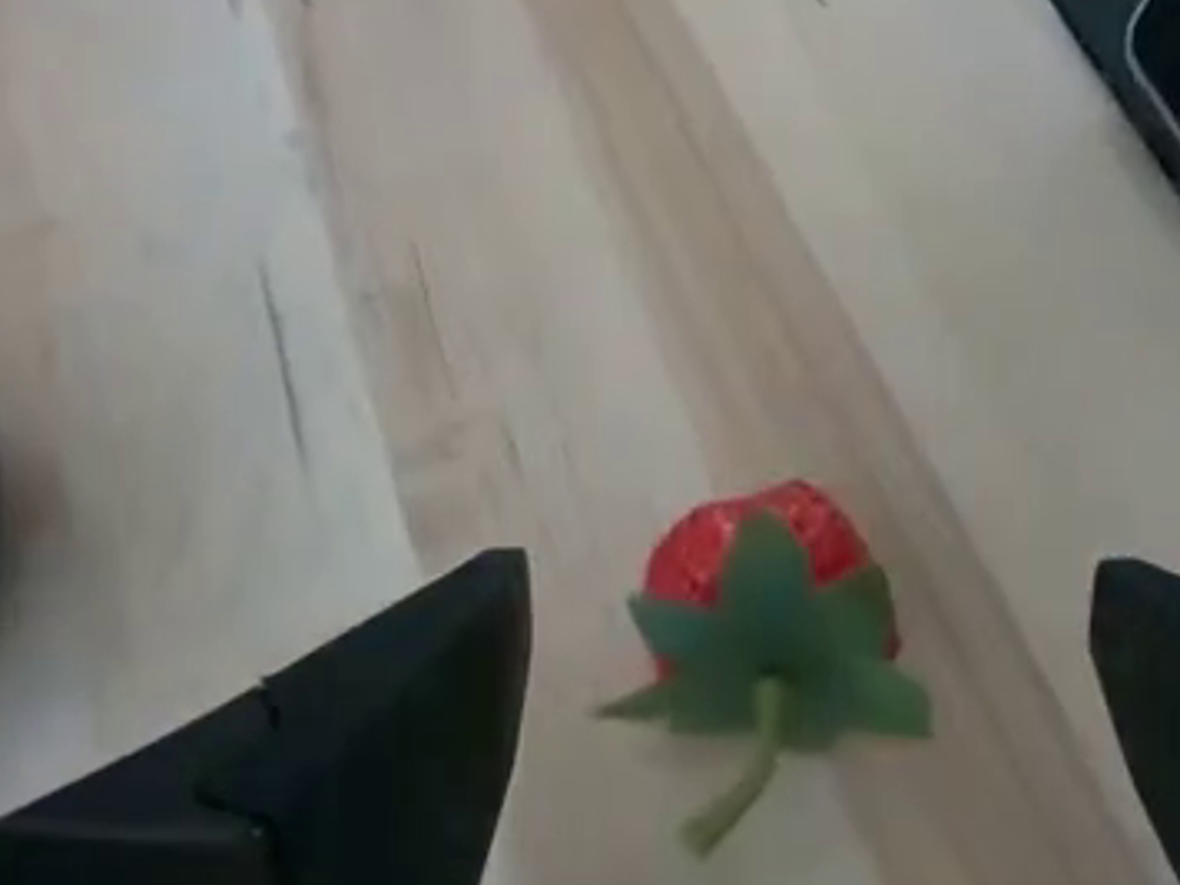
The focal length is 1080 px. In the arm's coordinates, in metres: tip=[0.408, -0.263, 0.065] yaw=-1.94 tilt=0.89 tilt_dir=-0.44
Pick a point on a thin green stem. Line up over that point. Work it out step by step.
Thin green stem: pixel (704, 830)
Spot straight below the gripper: (798, 641)
Offset right in the image ≈ -0.008 m
Offset up in the image ≈ -0.015 m
Image right, in the arm's axes = (cos(yaw), sin(yaw)) = (cos(-1.94), sin(-1.94)) = (-0.361, -0.933)
Image up, in the arm's axes = (-sin(yaw), cos(yaw)) = (0.933, -0.361)
Move = offset right · image right + offset up · image up = -0.008 · (-0.361, -0.933) + (-0.015) · (0.933, -0.361) = (-0.011, 0.013) m
New position = tip + move = (0.408, -0.263) + (-0.011, 0.013) = (0.397, -0.250) m
Distance to move = √((-0.011)² + 0.013²) = 0.017 m
Lined up before the move (within 0.02 m)? 0.017 < 0.02, so yes
